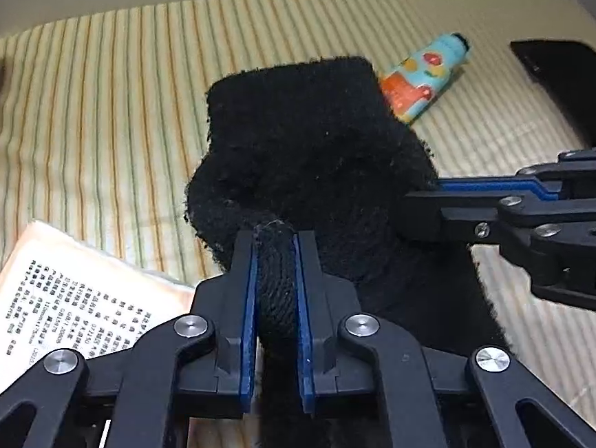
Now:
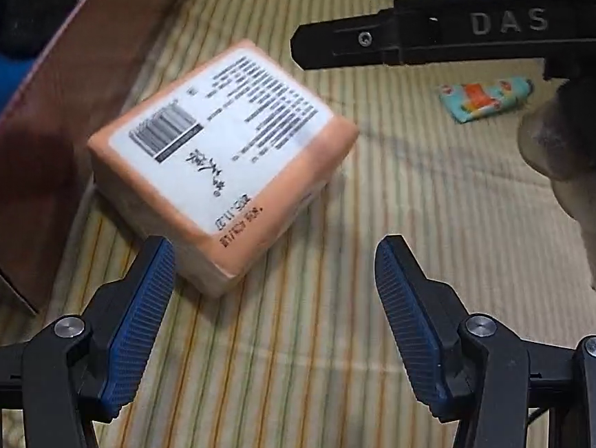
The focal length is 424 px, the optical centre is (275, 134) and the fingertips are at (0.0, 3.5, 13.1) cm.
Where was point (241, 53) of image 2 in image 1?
[29, 253]
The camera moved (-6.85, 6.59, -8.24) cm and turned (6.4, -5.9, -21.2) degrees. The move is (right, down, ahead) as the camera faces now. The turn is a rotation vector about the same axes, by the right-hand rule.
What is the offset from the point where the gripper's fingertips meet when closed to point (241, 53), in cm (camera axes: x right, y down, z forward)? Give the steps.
Match in image 1: (29, 253)
Lens distortion: too large to triangulate
Depth by eye ~ 21.6 cm
Right of the camera = (x - centre x) * depth / focal length = (241 - 275) * 21.6 / 424 = -1.7 cm
Down from the camera = (y - centre y) * depth / focal length = (53 - 134) * 21.6 / 424 = -4.1 cm
From the fingertips = (right, down, depth) - fingertips = (-1.7, -4.1, 21.6) - (0.0, 3.5, 13.1) = (-1.7, -7.6, 8.5) cm
Between the fingers? no
